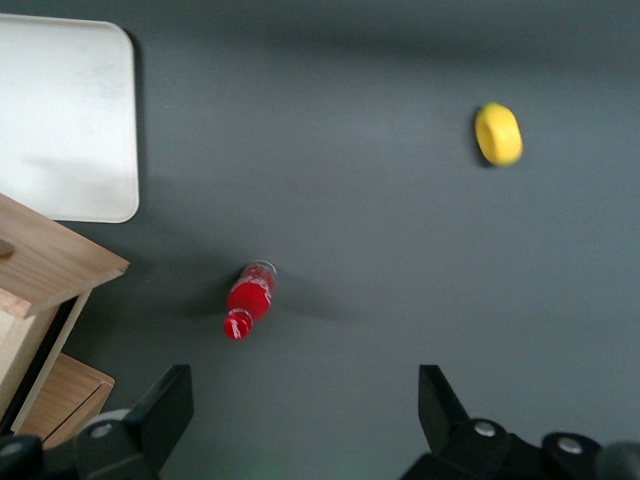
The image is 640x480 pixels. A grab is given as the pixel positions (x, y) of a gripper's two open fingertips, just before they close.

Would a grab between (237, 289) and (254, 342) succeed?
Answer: Yes

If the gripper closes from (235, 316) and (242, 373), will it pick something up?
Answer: No

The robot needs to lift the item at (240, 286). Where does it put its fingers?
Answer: [[224, 298], [263, 330]]

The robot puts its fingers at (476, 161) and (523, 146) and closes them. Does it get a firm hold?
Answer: Yes

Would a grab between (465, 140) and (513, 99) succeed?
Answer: Yes

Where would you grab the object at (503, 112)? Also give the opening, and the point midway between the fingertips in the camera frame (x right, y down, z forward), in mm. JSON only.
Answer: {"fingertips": [[490, 102], [503, 166]], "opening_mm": 90, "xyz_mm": [238, -146, 528]}

